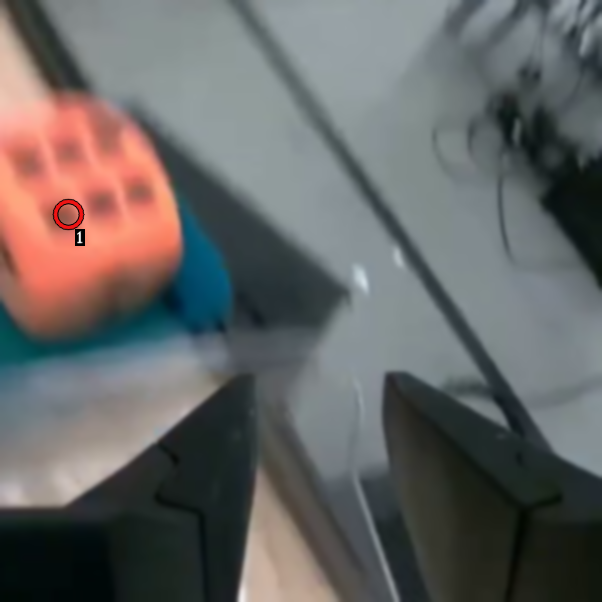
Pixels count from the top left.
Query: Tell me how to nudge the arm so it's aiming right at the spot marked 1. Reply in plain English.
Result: Move the gripper 9.4 cm to the left and 0.7 cm up.
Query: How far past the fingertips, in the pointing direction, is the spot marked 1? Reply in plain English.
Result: About 13.4 cm along the axis.
